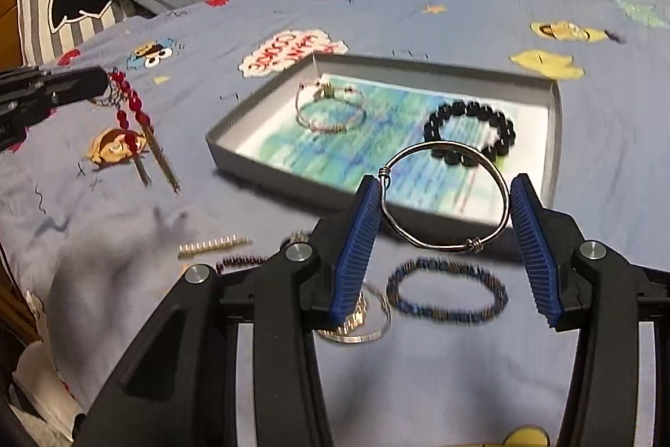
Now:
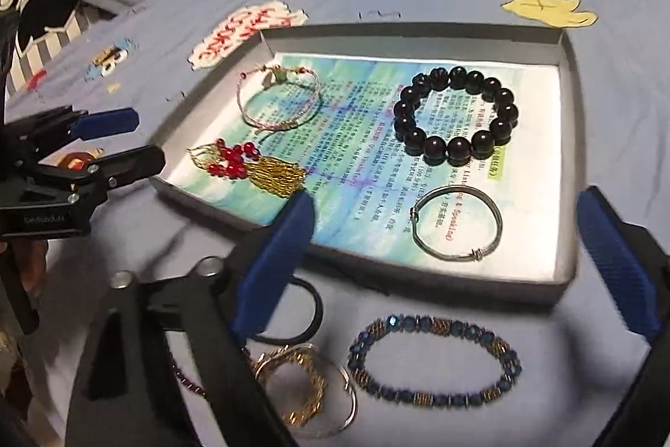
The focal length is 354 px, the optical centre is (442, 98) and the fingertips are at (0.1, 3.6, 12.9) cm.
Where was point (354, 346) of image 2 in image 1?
[392, 278]
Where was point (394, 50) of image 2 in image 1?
[423, 83]
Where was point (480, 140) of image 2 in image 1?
[487, 152]
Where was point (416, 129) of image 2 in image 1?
[441, 141]
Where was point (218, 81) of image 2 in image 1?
[274, 89]
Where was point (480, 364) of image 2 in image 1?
[479, 294]
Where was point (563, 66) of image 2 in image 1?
[551, 107]
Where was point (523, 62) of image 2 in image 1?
[522, 102]
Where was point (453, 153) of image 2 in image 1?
[466, 159]
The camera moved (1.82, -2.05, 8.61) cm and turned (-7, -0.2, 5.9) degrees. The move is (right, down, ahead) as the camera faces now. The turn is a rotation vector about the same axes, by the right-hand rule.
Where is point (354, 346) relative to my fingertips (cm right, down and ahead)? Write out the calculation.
Match in image 1: (392, 278)
Lens distortion: too large to triangulate
Depth by eye ≈ 12.3 cm
Right of the camera ≈ -3.8 cm
Down from the camera ≈ 10.8 cm
From the fingertips = (right, down, depth) − fingertips = (-3.8, 10.8, 12.3) − (0.1, 3.6, 12.9) = (-3.9, 7.2, -0.6) cm
Would closing now pinch that exact spot? no
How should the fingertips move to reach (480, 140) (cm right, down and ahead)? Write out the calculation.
Match in image 1: (487, 152)
Lens distortion: small
Corrected for the turn = (487, 152) rotated by (7, 0.2, -5.9) degrees = (491, 104)
Shift in y = 104 − 140 = -36 px
Pixels from centre = 104 − 98 = 6 px
Depth = (focal length × move down − pixels from centre × move ahead) ÷ shift = (354 × (-2.05) − 6 × 8.61) ÷ (-36) = (-725.7 − 51.66) ÷ (-36) = -777.36 ÷ (-36) = 21.6 cm
Right of the camera = (x − centre x) × depth ÷ focal length = (480 − 442) × 21.6 ÷ 354 = 2.3 cm
Down from the camera = (y − centre y) × depth ÷ focal length = (140 − 98) × 21.6 ÷ 354 = 2.6 cm
From the fingertips = (right, down, depth) − fingertips = (2.3, 2.6, 21.6) − (0.1, 3.6, 12.9) = (2.2, -1.0, 8.7) cm
Would closing now pinch that exact spot? no
